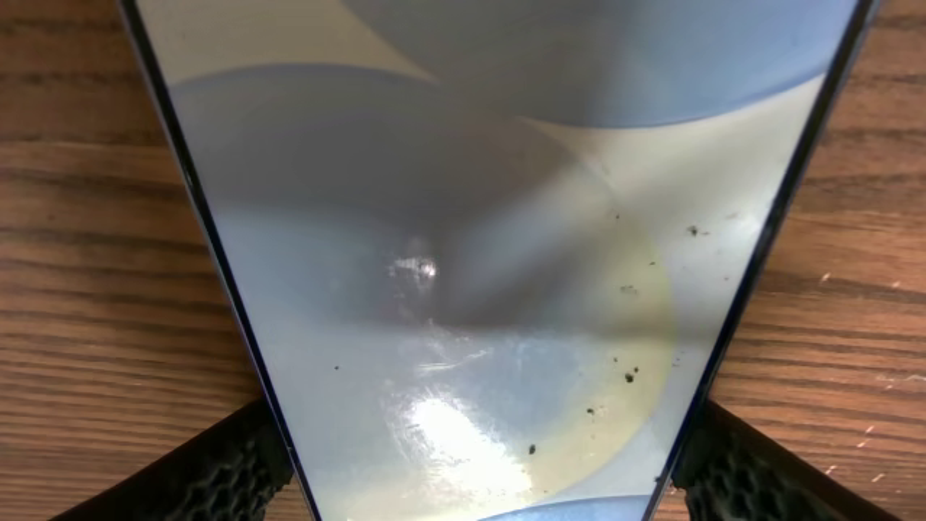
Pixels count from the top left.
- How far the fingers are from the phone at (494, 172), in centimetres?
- My estimate: 5.7 centimetres.
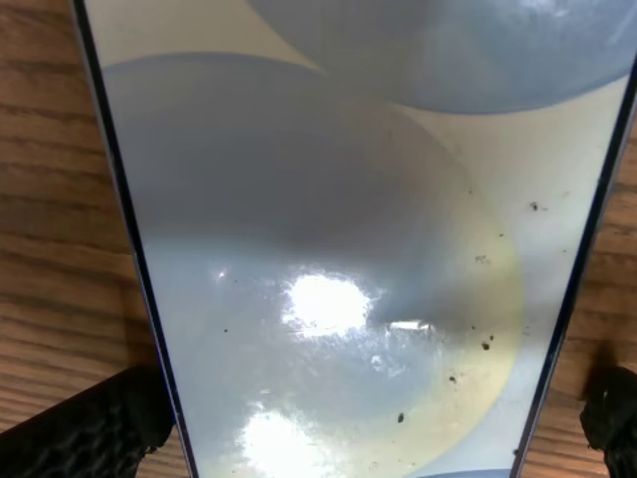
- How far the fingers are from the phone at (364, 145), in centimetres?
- My estimate: 5.6 centimetres.
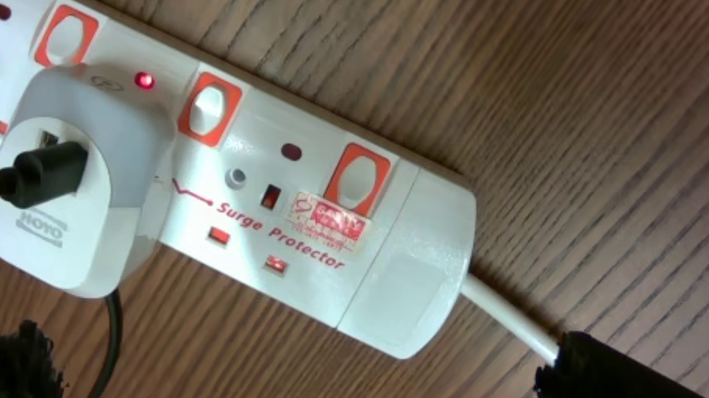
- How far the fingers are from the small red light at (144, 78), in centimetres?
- My estimate: 11.3 centimetres.
